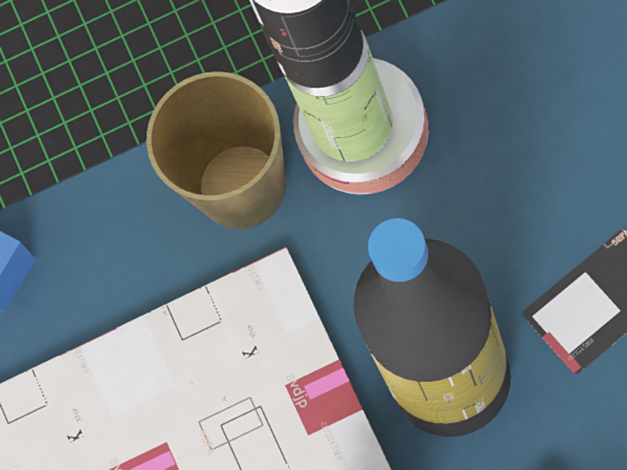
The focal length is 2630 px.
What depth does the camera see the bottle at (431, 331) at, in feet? 4.8 ft.
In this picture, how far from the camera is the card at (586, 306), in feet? 5.5 ft.
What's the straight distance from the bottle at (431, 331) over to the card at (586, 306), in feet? 0.8 ft.
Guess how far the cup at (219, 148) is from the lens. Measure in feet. 5.7 ft.
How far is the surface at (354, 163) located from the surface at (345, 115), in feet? 0.3 ft.
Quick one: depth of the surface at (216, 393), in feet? 5.5 ft.
